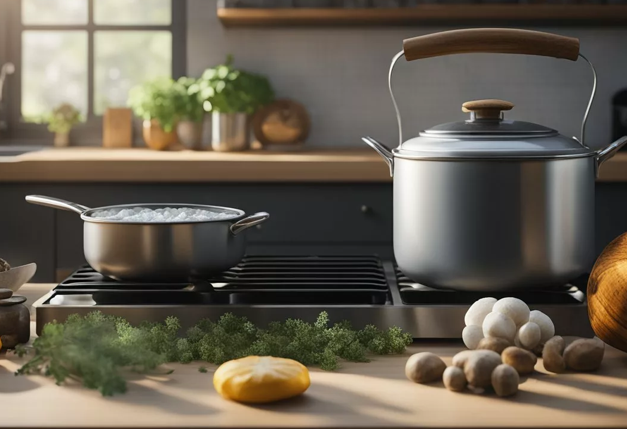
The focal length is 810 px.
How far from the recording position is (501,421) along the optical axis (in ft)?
2.24

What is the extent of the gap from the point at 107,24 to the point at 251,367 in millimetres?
3081

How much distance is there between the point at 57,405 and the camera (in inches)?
28.1

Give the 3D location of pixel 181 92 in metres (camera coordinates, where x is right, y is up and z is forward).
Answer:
(-0.52, 0.48, 3.17)

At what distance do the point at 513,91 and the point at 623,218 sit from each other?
0.95 meters

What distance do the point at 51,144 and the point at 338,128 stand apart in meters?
1.25

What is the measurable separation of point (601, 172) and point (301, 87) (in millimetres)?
1350

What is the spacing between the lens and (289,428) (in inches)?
26.3

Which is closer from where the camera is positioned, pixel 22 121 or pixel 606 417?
pixel 606 417

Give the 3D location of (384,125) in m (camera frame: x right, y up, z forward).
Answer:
(0.31, 0.38, 3.50)

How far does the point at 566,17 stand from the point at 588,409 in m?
2.66

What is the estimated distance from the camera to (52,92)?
11.7 ft

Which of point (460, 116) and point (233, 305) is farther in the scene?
point (460, 116)

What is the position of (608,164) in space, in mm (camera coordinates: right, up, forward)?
(958, 161, 2649)

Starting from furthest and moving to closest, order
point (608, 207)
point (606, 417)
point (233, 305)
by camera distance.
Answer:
point (608, 207) > point (233, 305) > point (606, 417)

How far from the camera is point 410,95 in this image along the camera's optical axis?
3469 millimetres

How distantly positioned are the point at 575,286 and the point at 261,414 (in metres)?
0.52

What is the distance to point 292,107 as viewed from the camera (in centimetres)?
334

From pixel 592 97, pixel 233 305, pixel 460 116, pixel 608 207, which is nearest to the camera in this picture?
pixel 233 305

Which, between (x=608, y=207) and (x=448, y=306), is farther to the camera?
(x=608, y=207)

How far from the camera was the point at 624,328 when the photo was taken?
2.80 ft

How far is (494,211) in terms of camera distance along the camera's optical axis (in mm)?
922

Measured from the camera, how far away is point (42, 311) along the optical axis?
930 millimetres
